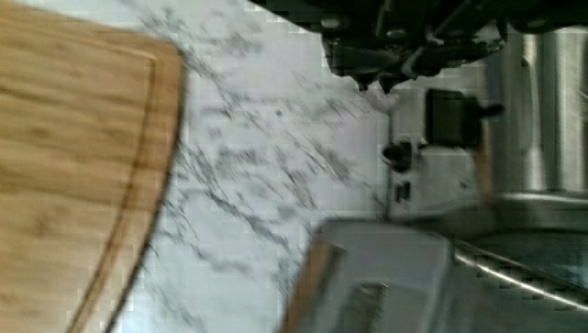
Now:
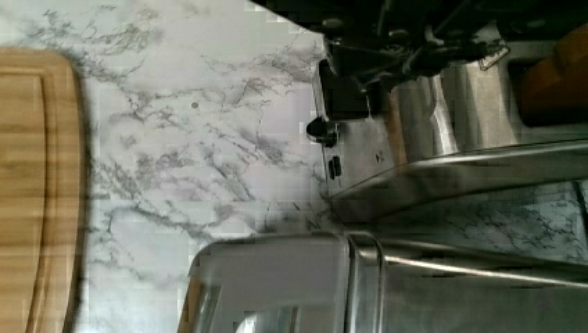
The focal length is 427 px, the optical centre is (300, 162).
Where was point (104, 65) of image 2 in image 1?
[207, 63]
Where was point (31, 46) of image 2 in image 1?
[148, 35]
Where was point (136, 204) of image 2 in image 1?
[210, 190]
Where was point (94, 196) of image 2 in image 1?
[175, 174]
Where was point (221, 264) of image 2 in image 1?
[348, 230]
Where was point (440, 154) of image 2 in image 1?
[526, 190]
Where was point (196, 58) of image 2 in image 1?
[287, 72]
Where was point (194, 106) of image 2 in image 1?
[278, 114]
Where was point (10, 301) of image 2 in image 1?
[83, 253]
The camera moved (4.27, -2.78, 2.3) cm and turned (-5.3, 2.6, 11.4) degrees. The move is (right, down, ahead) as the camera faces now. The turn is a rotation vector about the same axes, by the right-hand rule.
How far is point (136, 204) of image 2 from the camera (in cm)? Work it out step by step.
In image 1: (210, 190)
Lens distortion: small
With the camera's turn undone = (210, 190) rotated by (5.3, -2.6, -11.4) degrees = (194, 170)
Parallax in x = 194 − 136 = 58 px
Pixels from centre = 194 − 300 = -106 px
Depth = (focal length × move right − pixels from centre × move ahead) ÷ parallax = (427 × 4.27 − (-106) × 2.3) ÷ 58 = (1823.29 − (-243.8)) ÷ 58 = 2067.09 ÷ 58 = 35.6 cm
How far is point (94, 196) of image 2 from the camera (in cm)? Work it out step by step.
In image 1: (175, 174)
Lens distortion: small
With the camera's turn undone = (175, 174) rotated by (5.3, -2.6, -11.4) degrees = (155, 161)
Parallax in x = 155 − 94 = 61 px
Pixels from centre = 155 − 300 = -145 px
Depth = (focal length × move right − pixels from centre × move ahead) ÷ parallax = (427 × 4.27 − (-145) × 2.3) ÷ 61 = (1823.29 − (-333.5)) ÷ 61 = 2156.79 ÷ 61 = 35.4 cm
